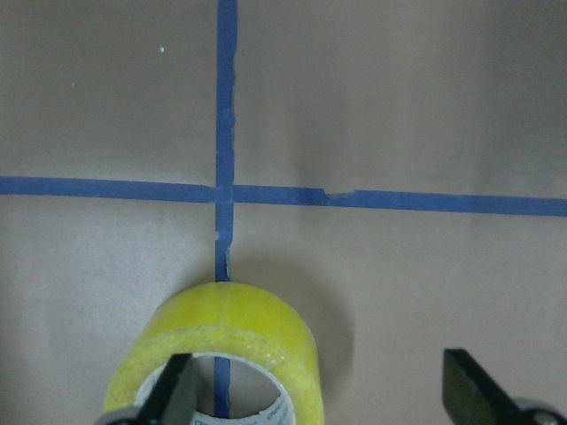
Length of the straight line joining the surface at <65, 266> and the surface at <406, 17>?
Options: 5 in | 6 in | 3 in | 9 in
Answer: 9 in
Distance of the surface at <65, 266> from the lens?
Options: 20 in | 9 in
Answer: 9 in
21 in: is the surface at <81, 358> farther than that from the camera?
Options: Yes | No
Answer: No
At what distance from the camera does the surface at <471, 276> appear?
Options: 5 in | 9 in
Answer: 9 in
